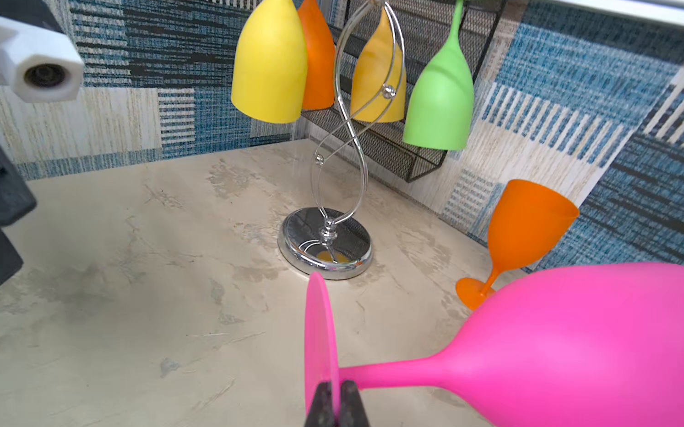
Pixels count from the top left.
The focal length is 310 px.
Tell me the distance from the viewpoint to point (348, 426). Answer in a sentence.
Answer: The distance between the lens and point (348, 426) is 7 cm.
Could you tell me how far apart point (52, 295) and point (194, 380) really are? Answer in a sentence.
Answer: Point (194, 380) lies at a distance from point (52, 295) of about 18 cm.
So how far is point (527, 122) from point (464, 271)? Answer in a sentence.
Answer: The 3D distance between point (527, 122) and point (464, 271) comes to 26 cm.
In terms of depth, which comes first from the camera: point (464, 271) or point (332, 362)? Answer in a sentence.
Answer: In the comparison between point (464, 271) and point (332, 362), the closer to the camera is point (332, 362).
Find the distance between point (194, 380) and the camera. Answer in a sentence.
Answer: Point (194, 380) sits 28 cm from the camera.
